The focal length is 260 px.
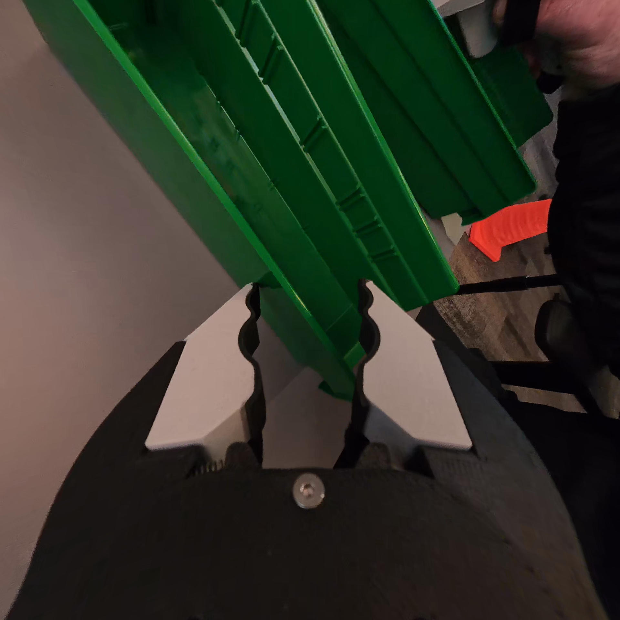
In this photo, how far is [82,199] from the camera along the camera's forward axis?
0.535 feet

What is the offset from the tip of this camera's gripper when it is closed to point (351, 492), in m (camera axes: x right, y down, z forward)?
(0.008, 0.050, -0.103)

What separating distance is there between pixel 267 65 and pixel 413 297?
0.565 feet

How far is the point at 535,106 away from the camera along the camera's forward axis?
0.844 feet

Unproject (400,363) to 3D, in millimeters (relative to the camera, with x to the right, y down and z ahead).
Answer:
(29, 17, 82)

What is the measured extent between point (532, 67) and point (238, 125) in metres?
0.279

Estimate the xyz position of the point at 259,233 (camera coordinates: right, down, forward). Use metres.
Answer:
(-0.041, -0.062, 0.210)

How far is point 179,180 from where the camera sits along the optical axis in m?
0.134

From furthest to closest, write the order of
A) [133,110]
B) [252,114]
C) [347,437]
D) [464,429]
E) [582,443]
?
[582,443] > [347,437] > [252,114] > [133,110] > [464,429]

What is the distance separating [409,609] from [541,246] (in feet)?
8.847

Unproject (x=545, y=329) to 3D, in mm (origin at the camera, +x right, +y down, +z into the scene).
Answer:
(266, 22, 294)

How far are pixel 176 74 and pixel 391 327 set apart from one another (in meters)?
0.225

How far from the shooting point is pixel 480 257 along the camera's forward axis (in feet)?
5.223

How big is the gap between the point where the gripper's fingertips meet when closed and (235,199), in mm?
103

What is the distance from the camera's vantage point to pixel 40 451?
0.149 metres

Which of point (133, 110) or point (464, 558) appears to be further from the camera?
point (133, 110)

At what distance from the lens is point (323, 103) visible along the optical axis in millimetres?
147

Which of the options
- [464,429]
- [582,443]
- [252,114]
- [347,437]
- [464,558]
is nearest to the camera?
[464,558]

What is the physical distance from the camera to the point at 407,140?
0.254 m

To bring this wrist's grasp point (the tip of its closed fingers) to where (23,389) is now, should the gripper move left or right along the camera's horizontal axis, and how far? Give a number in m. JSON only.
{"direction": "left", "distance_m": 0.162}

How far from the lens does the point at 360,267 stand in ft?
0.687

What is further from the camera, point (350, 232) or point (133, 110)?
point (350, 232)

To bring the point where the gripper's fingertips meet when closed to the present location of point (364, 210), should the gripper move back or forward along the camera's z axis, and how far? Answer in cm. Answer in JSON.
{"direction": "forward", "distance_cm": 2.7}

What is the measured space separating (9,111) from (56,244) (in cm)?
7.7

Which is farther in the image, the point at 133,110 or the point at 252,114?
the point at 252,114

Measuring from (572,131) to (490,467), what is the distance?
0.355 meters

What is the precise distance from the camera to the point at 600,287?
28.9 centimetres
